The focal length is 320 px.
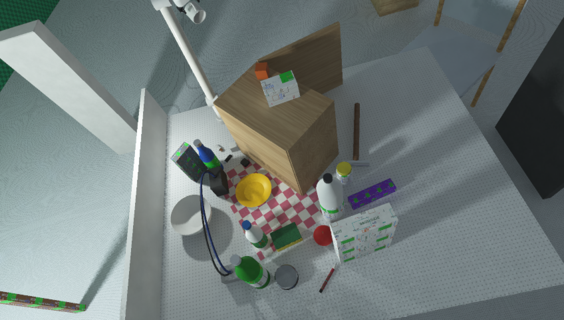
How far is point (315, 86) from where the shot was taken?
4.985 feet

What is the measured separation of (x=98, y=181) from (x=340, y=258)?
208.3cm

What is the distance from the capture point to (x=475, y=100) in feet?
6.706

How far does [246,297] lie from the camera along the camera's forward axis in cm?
117.5

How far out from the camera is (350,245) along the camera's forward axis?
0.987 metres

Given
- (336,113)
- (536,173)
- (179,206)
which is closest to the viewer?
(179,206)

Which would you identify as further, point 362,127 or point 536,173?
point 536,173

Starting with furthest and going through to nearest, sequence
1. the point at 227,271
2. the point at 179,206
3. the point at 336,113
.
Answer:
the point at 336,113 > the point at 179,206 > the point at 227,271

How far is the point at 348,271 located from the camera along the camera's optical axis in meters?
1.149

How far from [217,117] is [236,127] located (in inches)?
16.28

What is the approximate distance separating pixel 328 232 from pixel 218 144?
0.708 m

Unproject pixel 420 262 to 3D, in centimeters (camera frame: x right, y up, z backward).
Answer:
(48.6, -35.8, -111.8)

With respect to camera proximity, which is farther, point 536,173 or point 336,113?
point 536,173

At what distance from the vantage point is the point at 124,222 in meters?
2.187

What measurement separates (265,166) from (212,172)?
23.1 cm

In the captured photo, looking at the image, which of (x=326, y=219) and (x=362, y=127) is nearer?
(x=326, y=219)

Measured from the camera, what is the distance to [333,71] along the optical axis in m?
1.489

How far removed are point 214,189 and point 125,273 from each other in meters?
0.446

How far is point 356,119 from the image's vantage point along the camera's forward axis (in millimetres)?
1443

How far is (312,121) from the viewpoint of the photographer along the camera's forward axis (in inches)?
42.10

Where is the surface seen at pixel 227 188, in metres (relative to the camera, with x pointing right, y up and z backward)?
(-0.239, -0.125, -1.404)

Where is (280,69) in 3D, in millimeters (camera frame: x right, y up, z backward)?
(-7, 384, -1347)

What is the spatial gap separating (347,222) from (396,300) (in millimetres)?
370
